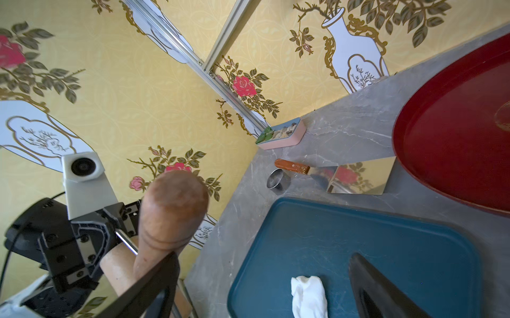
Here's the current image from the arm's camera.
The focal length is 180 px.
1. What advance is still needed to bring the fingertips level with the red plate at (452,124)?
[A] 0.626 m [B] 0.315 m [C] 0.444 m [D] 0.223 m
[D] 0.223 m
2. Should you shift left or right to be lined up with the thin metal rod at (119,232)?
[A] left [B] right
[A] left
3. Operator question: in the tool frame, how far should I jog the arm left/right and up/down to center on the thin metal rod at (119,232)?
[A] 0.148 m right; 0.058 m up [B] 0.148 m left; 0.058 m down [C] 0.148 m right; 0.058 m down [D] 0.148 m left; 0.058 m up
[B] 0.148 m left; 0.058 m down
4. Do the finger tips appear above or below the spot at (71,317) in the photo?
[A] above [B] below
[A] above
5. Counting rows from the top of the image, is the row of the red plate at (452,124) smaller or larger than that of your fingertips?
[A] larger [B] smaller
[B] smaller
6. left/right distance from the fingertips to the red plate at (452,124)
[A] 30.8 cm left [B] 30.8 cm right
[B] 30.8 cm right
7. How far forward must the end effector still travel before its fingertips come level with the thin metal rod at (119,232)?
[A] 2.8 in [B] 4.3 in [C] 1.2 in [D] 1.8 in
[A] 2.8 in
